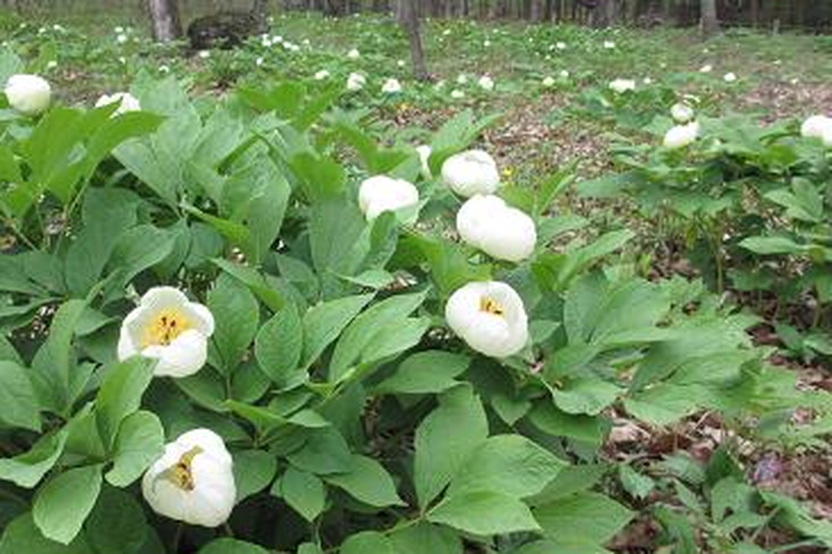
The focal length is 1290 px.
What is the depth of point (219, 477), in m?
0.767
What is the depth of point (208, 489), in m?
0.766
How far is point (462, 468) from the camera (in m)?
0.825
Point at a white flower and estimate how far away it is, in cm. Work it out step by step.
Position in the image: (194, 480)
Edges: (180, 521), (210, 432)
Size in pixels = sqrt((210 - 180)^2 + (521 - 432)^2) = 94 px
True size ≈ 5.6 cm
Depth = focal length * true size / size in pixels = 1290 * 5.6 / 94 = 76.9 cm
